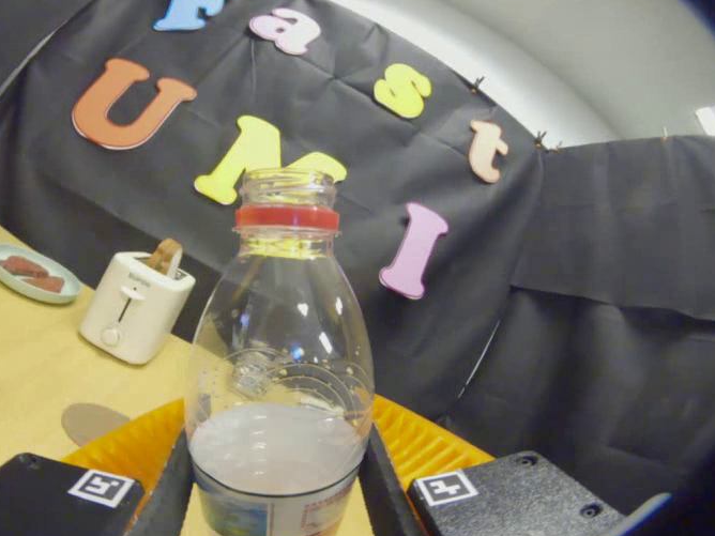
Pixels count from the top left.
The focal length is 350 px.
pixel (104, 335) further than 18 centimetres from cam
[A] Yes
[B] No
[A]
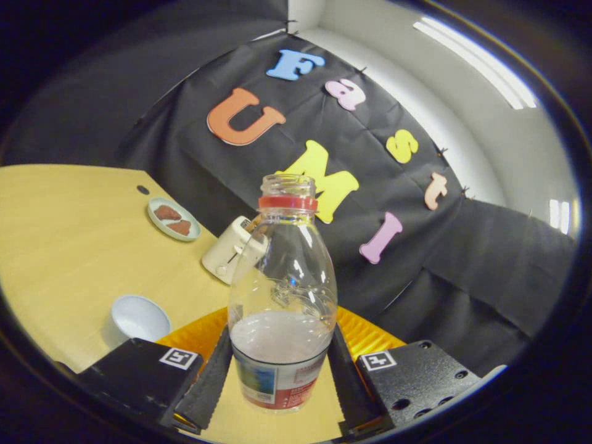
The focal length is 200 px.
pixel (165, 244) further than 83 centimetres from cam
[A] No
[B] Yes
[A]
